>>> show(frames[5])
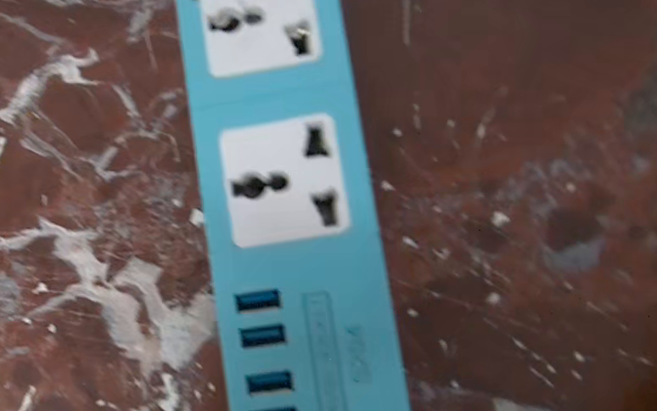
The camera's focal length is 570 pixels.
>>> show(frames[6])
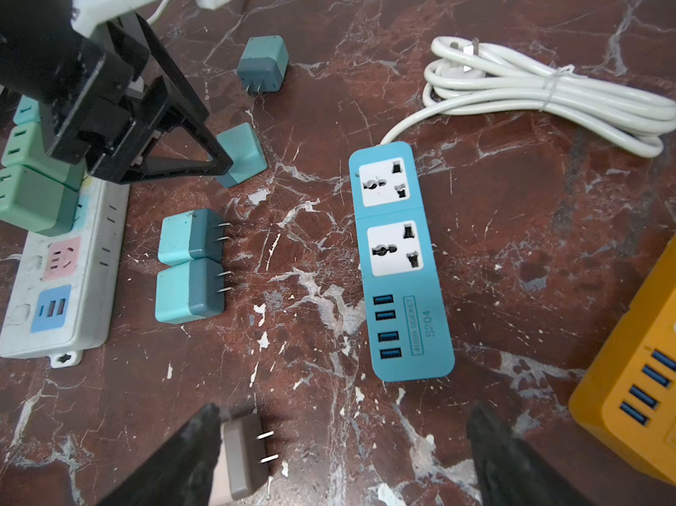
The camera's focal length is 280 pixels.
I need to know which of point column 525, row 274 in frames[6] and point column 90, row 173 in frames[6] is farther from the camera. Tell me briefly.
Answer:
Point column 525, row 274 in frames[6], by depth.
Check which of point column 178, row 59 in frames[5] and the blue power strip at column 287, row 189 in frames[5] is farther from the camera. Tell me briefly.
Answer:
Point column 178, row 59 in frames[5], by depth.
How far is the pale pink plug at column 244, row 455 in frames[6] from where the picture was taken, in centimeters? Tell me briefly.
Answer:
17.9cm, roughly.
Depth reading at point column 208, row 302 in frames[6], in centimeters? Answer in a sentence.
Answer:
Point column 208, row 302 in frames[6] sits about 22.2cm away.
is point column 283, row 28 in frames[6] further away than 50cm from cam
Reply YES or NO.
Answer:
NO.
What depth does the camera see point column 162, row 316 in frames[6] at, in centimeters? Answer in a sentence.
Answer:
The depth is 22.4cm.
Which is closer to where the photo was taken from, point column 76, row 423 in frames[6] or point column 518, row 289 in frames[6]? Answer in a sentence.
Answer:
Pretty sure it's point column 518, row 289 in frames[6].
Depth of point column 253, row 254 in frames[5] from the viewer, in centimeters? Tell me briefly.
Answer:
Depth: 16.8cm.
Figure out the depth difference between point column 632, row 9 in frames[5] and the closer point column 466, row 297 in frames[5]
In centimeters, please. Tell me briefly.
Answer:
3.1cm, approximately.
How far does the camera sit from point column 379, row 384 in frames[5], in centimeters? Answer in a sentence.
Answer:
It's about 16.5cm away.
